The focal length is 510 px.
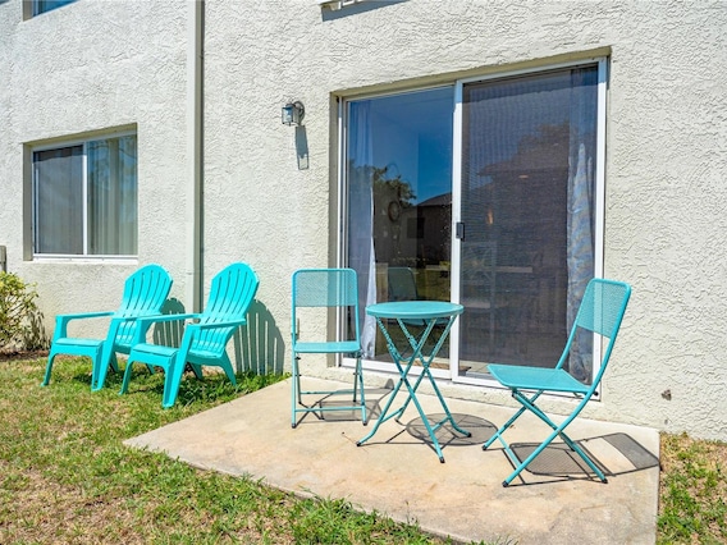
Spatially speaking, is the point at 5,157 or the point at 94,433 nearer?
the point at 94,433

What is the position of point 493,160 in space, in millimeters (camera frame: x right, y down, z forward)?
(998, -861, 3969)

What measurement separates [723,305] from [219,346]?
3.70 metres

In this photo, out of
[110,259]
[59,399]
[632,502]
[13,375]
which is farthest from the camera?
[110,259]

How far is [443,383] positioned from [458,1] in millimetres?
2978

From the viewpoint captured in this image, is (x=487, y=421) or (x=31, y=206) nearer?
(x=487, y=421)

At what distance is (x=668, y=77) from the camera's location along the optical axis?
11.1 feet

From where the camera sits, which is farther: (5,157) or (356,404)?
(5,157)

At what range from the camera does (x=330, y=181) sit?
15.0 ft

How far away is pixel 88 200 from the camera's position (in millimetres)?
6384

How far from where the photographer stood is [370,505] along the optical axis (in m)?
2.41

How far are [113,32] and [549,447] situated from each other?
20.2ft

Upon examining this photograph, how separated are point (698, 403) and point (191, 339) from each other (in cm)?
363

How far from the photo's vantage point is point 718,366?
328cm

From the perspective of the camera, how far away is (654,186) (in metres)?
3.41

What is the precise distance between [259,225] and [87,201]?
289 centimetres

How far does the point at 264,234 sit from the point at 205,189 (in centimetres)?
87

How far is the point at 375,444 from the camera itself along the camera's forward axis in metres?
3.14

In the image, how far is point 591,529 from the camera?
2.21 metres

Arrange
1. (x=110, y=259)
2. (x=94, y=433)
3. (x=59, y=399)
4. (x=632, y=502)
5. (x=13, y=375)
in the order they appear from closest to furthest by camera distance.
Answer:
(x=632, y=502)
(x=94, y=433)
(x=59, y=399)
(x=13, y=375)
(x=110, y=259)

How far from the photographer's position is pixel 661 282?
135 inches

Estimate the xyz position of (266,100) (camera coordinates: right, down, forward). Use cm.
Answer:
(-91, -162, 482)

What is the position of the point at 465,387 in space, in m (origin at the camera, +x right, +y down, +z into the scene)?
(0.80, 0.90, 4.04)
